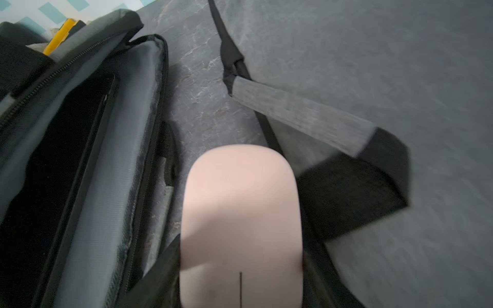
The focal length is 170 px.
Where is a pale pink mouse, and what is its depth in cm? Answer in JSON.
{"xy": [241, 213], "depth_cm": 8.5}
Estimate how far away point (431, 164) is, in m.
0.090
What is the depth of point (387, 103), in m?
0.103
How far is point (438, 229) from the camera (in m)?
0.084
